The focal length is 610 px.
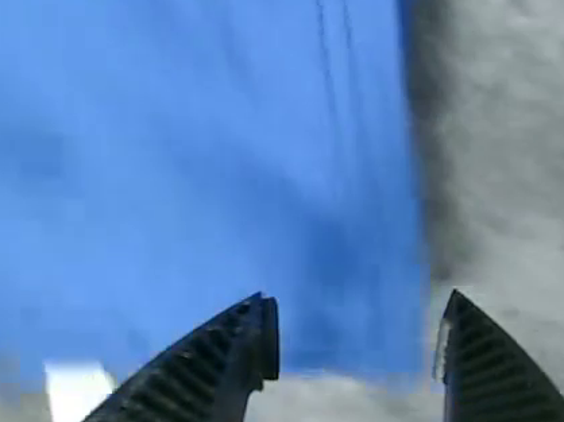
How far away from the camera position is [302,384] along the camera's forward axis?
6.73 inches

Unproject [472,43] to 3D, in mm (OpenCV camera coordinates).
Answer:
(44, -39, 141)

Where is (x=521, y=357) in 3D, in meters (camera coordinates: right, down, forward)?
(0.043, 0.026, 0.106)

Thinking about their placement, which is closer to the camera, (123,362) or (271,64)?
(271,64)

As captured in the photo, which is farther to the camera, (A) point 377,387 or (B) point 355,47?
(A) point 377,387

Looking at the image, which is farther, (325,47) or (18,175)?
(18,175)

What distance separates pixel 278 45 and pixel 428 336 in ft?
0.276

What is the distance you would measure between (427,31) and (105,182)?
0.296ft

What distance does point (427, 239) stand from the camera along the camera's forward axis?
15.5 cm

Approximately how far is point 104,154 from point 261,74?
47 mm

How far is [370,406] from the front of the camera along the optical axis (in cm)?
16.9

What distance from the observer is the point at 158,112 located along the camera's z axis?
15.8 cm

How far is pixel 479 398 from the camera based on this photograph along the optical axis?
0.097m

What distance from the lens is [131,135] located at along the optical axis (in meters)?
0.161

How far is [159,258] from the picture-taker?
169 millimetres

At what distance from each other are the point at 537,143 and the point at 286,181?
6.1cm

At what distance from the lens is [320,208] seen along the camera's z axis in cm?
15.6
